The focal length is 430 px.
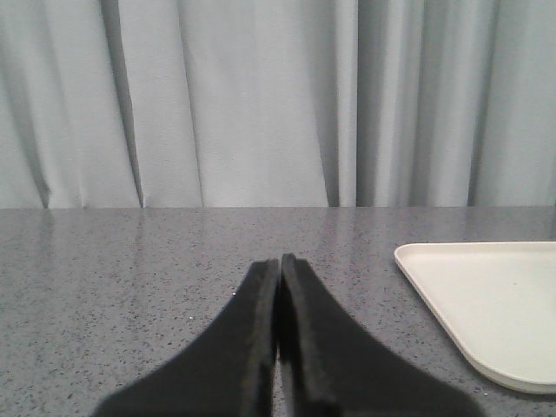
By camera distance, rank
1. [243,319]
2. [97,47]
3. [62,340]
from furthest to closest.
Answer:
[97,47] → [62,340] → [243,319]

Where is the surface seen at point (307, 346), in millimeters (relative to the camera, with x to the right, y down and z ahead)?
(5, 26, 71)

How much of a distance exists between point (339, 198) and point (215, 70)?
0.262 meters

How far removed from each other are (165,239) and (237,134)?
19.5 cm

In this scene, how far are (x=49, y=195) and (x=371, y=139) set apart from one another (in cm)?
47.9

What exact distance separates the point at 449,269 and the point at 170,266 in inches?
10.86

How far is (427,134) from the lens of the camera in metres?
0.647

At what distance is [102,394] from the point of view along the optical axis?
0.254 meters

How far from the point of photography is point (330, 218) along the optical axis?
58.3 centimetres

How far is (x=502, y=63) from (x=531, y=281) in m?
0.371

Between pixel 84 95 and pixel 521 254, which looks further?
pixel 84 95

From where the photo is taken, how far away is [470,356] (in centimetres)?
27.6

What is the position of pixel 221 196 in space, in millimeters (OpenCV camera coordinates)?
(-86, 9, 637)

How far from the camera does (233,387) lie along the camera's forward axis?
5.7cm

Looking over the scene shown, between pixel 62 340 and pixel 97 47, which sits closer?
pixel 62 340

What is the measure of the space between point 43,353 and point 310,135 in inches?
16.94

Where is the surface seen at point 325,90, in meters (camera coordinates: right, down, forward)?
(0.068, -0.145, 0.622)

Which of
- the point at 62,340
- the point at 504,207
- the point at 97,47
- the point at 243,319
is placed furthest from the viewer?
the point at 504,207

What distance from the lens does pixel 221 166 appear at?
62.9cm

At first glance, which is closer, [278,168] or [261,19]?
[261,19]

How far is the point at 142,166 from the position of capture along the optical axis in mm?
610

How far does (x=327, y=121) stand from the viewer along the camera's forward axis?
63.1 cm

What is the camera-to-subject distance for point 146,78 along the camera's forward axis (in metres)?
0.575
